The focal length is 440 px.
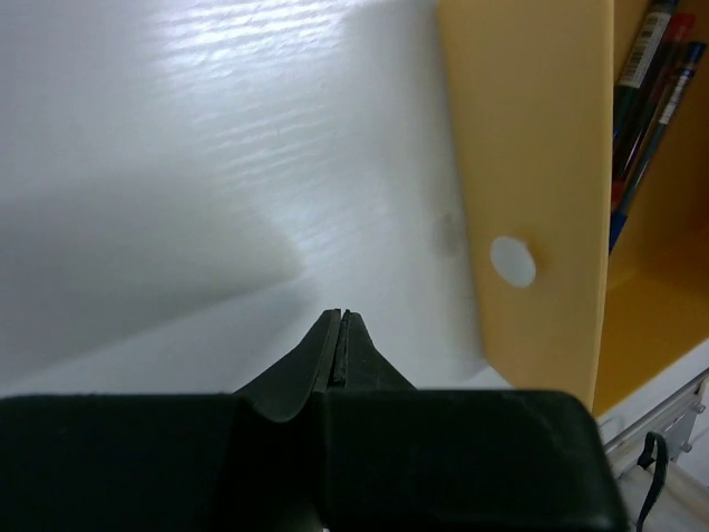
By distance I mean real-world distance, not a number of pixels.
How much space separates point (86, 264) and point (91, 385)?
0.142 feet

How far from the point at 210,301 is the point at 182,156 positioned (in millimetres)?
50

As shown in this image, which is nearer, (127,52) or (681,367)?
(127,52)

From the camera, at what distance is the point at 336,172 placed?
0.15 m

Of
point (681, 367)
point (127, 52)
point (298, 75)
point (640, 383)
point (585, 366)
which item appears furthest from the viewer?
point (681, 367)

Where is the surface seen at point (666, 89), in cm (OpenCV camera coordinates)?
(14.8, -8.4, 20.4)

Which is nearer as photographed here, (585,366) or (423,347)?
(585,366)

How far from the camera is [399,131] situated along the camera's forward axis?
160mm

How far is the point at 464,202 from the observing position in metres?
0.19

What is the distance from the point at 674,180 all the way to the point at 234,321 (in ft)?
0.83

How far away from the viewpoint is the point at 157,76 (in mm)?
119

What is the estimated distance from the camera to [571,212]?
0.445 feet

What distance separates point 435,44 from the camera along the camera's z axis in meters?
0.15

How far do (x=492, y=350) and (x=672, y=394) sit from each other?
0.30m

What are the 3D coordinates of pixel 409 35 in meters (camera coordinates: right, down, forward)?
(0.019, -0.078, 0.147)

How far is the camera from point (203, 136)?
130 mm

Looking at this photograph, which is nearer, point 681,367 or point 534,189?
point 534,189

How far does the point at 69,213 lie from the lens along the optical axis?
12.2 centimetres

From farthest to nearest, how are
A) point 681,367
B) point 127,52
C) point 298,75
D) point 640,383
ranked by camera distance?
point 681,367
point 640,383
point 298,75
point 127,52

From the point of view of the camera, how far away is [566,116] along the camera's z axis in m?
0.12

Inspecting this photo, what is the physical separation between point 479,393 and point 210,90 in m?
0.12

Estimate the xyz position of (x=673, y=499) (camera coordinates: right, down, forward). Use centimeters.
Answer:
(26.5, 19.3, 35.7)

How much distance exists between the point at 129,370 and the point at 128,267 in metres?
0.04
